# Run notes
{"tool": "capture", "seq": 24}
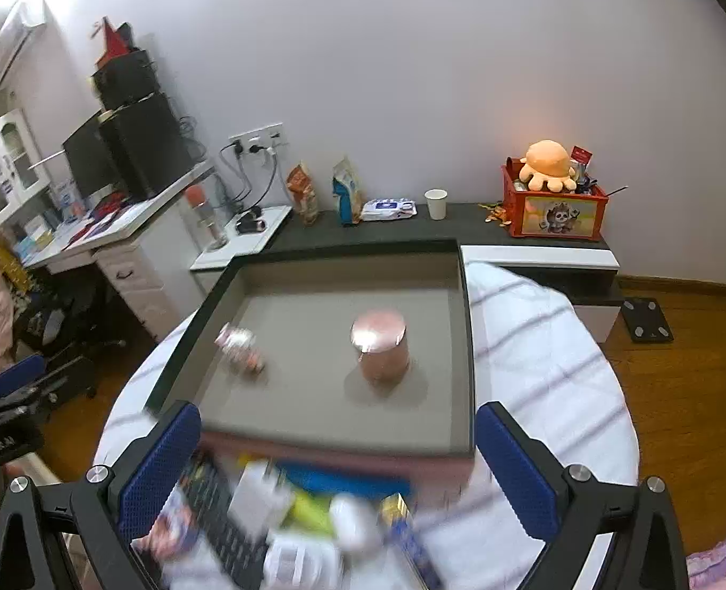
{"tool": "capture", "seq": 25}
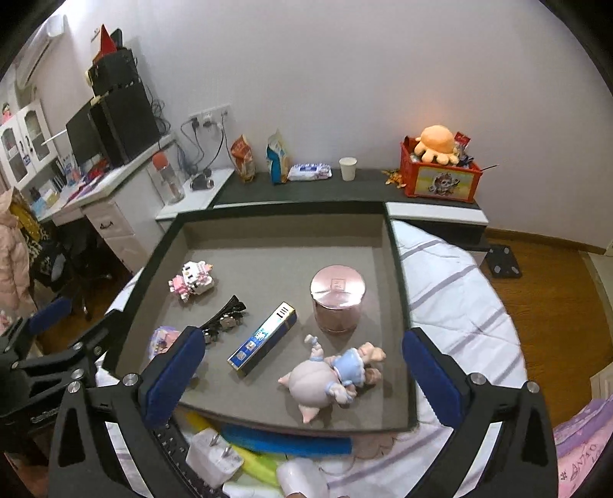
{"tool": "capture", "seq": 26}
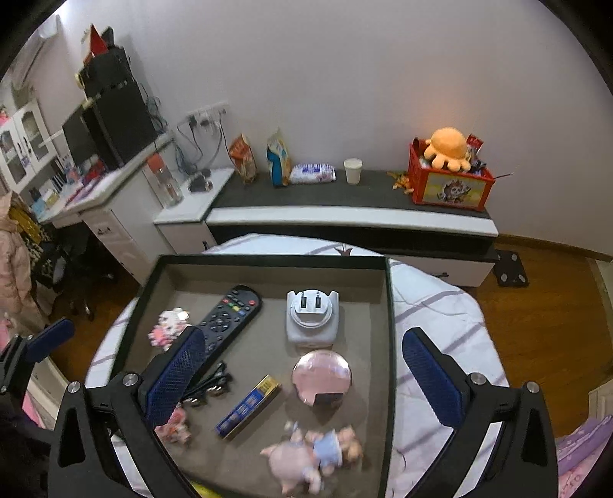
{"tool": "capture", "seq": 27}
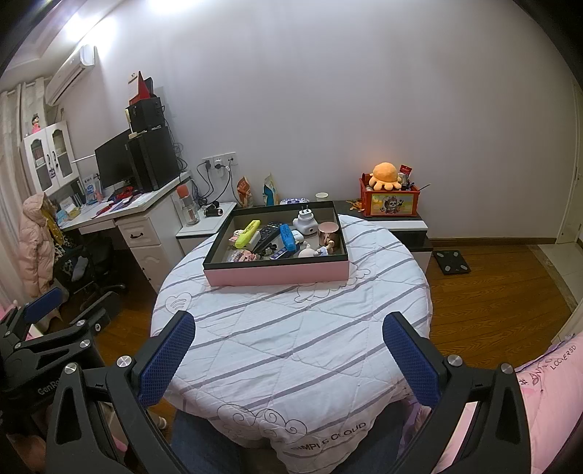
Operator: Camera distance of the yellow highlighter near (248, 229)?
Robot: 51.3cm
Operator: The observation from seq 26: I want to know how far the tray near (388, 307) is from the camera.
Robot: 20.7cm
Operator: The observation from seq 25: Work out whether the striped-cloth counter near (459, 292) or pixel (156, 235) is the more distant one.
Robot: pixel (156, 235)
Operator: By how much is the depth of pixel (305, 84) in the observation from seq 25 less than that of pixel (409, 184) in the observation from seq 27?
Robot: 35.0cm
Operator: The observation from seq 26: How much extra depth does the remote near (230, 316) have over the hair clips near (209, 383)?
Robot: 4.5cm
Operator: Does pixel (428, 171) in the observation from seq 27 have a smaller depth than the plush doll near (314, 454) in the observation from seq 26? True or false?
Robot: false
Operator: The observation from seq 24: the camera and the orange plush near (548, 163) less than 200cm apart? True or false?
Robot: true
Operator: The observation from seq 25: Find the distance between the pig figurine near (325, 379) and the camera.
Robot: 15.9cm
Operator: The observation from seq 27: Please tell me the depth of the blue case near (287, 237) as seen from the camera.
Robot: 49.6cm
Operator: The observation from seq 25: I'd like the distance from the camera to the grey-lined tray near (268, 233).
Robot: 30.9cm
